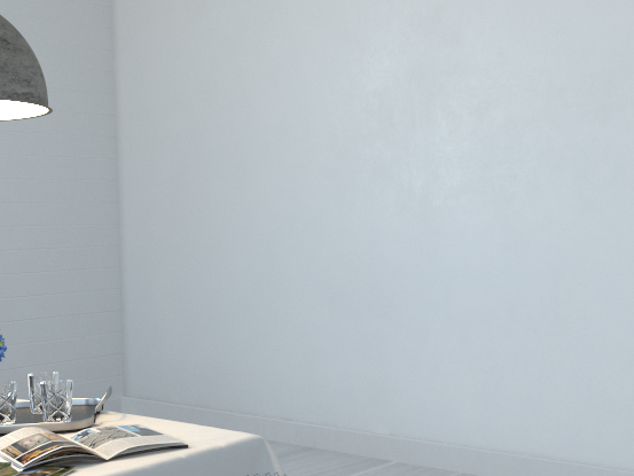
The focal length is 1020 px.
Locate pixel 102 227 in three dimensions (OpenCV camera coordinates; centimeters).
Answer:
(-145, -7, 686)

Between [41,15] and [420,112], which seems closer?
[420,112]

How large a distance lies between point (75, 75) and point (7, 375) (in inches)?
78.6

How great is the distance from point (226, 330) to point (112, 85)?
6.37ft

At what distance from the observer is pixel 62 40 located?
6643 mm

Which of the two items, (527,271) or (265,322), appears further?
(265,322)

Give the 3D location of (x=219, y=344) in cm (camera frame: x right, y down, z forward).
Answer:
(-60, 66, 630)

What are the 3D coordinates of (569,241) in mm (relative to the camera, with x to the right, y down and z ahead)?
(1160, 16, 4674)

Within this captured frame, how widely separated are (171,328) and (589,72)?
326 centimetres

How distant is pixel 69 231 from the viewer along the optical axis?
21.9 ft

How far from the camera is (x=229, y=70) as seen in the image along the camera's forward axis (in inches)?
243

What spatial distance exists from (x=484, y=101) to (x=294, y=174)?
1.32 m

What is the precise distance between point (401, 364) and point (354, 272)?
57cm

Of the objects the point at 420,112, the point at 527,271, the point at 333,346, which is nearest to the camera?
the point at 527,271

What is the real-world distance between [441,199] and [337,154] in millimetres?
742

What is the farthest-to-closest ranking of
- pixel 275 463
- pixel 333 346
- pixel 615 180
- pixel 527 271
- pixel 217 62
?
pixel 217 62, pixel 333 346, pixel 527 271, pixel 615 180, pixel 275 463

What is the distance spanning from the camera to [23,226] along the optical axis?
6418mm

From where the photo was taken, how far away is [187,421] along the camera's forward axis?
6489 mm

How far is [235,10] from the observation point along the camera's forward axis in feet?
20.0

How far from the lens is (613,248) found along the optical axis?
4529 millimetres

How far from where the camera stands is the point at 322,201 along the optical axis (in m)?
5.69

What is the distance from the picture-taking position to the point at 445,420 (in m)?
5.17

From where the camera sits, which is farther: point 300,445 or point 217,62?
point 217,62
